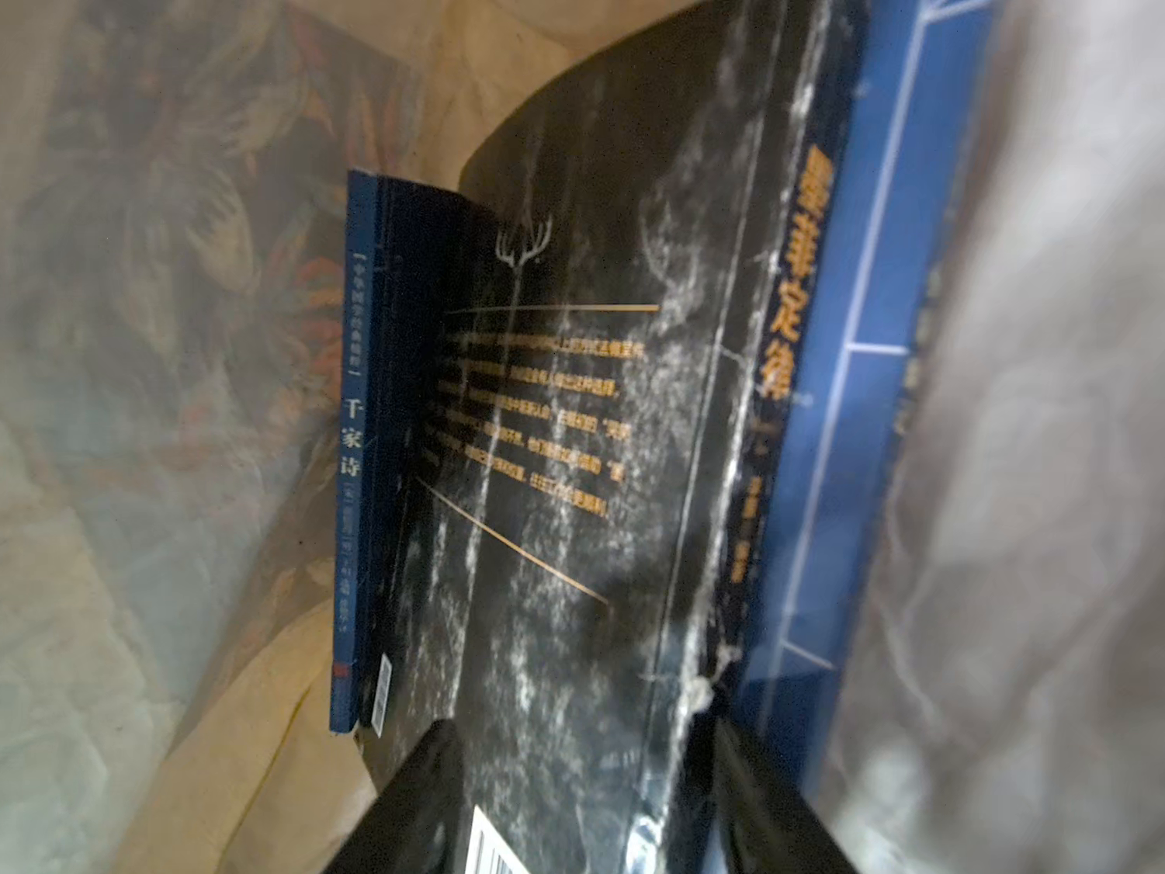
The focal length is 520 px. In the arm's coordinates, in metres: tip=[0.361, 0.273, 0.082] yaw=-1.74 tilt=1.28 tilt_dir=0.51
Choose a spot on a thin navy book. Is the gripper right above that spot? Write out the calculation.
Thin navy book: pixel (355, 483)
Spot straight below the gripper: (602, 752)
Offset right in the image ≈ -0.081 m
Offset up in the image ≈ 0.066 m
Image right, in the arm's axes = (cos(yaw), sin(yaw)) = (cos(-1.74), sin(-1.74)) = (-0.168, -0.986)
Image up, in the arm's axes = (-sin(yaw), cos(yaw)) = (0.986, -0.168)
Move = offset right · image right + offset up · image up = -0.081 · (-0.168, -0.986) + 0.066 · (0.986, -0.168) = (0.079, 0.069) m
Target = tip + move = (0.361, 0.273) + (0.079, 0.069) = (0.440, 0.342) m
Length of the move = √(0.079² + 0.069²) = 0.105 m
Lined up (within 0.02 m)? 0.105 ≥ 0.02, so no
